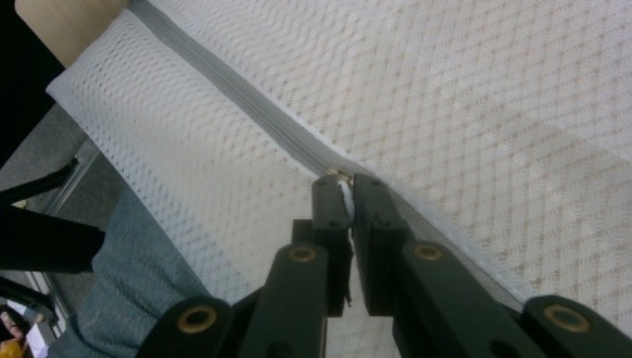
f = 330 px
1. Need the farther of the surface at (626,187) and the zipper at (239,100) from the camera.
The zipper at (239,100)
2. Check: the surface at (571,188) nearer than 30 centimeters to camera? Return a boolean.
True
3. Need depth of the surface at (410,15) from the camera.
17 centimeters
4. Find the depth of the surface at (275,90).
19 centimeters
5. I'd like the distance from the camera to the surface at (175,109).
20 centimeters
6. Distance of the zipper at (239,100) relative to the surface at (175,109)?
4 centimeters
